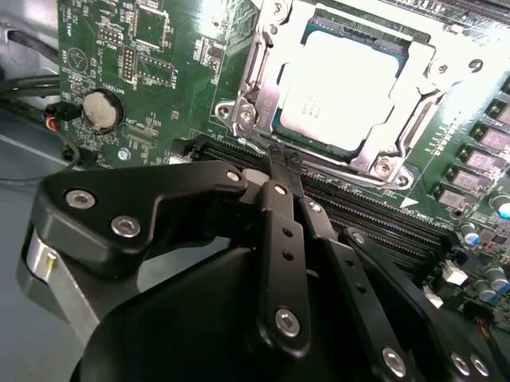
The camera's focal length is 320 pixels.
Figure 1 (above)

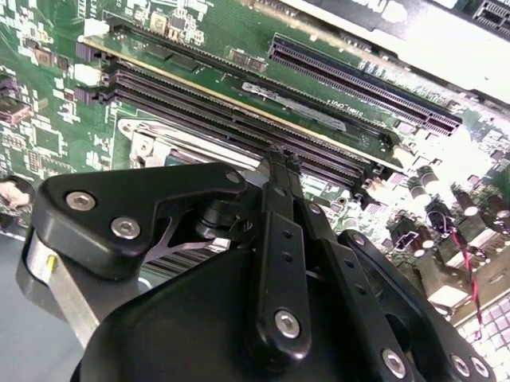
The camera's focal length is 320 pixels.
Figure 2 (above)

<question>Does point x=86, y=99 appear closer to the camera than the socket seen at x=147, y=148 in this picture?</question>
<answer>Yes</answer>
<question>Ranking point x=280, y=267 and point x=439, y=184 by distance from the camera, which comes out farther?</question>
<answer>Point x=439, y=184</answer>
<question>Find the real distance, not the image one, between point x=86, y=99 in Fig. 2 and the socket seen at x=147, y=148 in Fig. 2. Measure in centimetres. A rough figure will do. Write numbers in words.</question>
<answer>Four centimetres</answer>
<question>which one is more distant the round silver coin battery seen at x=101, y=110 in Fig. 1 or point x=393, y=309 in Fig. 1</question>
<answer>The round silver coin battery seen at x=101, y=110 in Fig. 1</answer>
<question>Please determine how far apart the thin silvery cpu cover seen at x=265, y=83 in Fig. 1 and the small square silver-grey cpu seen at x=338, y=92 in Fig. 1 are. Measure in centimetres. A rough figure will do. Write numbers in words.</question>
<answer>Three centimetres</answer>
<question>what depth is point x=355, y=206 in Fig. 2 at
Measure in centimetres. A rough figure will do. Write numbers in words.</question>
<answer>Eighteen centimetres</answer>
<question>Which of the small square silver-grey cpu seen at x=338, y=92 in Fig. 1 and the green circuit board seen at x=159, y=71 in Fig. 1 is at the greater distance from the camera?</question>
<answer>The green circuit board</answer>
